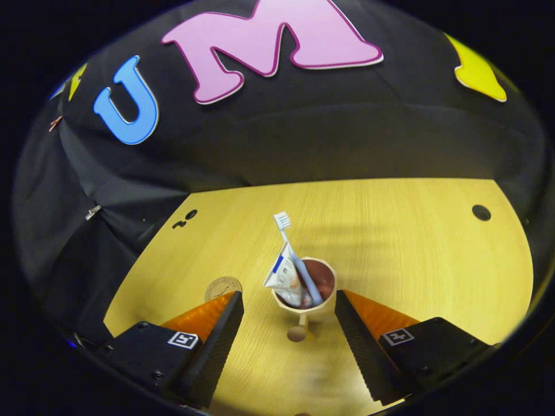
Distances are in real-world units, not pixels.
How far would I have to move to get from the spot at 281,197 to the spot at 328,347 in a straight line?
41.8 cm.
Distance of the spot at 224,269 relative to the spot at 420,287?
37.7 cm.
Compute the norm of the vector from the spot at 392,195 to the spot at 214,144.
45.0 cm.
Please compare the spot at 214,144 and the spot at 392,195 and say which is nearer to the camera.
The spot at 392,195.
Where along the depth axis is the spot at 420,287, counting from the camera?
19.2 cm.
